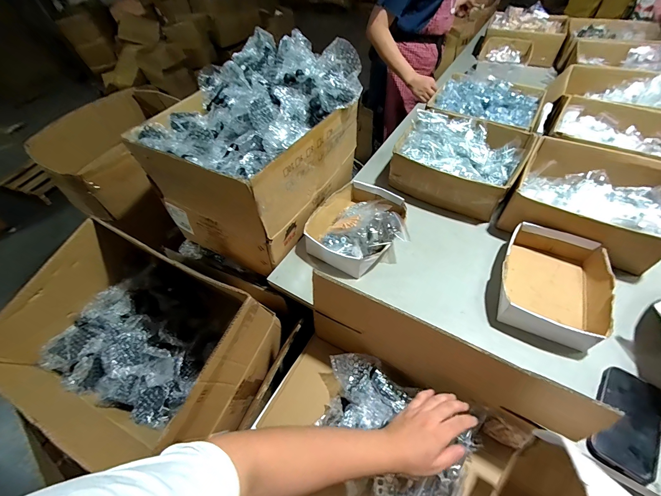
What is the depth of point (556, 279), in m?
0.593
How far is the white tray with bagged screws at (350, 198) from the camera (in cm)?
75.8
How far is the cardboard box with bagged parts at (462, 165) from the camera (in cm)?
84.5
